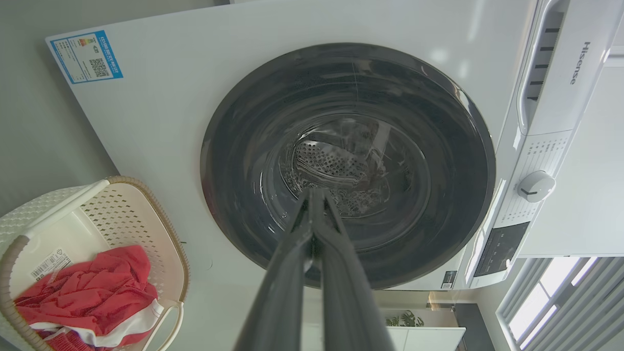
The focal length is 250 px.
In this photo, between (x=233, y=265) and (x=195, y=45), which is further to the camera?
(x=233, y=265)

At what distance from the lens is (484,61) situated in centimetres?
34.2

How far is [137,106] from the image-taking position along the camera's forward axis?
0.45m

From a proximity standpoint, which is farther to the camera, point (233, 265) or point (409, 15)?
point (233, 265)

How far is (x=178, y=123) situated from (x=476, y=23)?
49.1 centimetres

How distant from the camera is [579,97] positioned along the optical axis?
0.35 metres

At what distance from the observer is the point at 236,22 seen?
0.36m

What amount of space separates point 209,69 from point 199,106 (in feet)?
0.23

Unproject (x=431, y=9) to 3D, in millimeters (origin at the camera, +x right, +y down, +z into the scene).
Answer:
(155, -215, 324)

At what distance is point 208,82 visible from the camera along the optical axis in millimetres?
412

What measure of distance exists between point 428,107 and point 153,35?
1.434 ft

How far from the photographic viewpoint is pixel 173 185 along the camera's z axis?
0.53 metres

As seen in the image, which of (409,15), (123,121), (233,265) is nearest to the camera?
(409,15)

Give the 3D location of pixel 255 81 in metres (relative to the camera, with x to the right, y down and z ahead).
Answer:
(-0.086, -0.142, 0.383)

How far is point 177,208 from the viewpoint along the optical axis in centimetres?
56.4

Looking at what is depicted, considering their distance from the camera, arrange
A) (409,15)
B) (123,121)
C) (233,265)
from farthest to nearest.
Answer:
(233,265), (123,121), (409,15)

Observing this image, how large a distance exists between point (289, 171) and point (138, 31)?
33.8 cm

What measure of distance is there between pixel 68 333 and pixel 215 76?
450mm

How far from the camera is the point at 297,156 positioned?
0.49 metres

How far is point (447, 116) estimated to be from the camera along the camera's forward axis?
36.8 centimetres

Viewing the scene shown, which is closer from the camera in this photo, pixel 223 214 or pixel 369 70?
pixel 369 70

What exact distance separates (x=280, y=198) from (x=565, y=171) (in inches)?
20.78

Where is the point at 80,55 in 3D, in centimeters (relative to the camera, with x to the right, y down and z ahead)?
(-38.9, -20.4, 40.4)
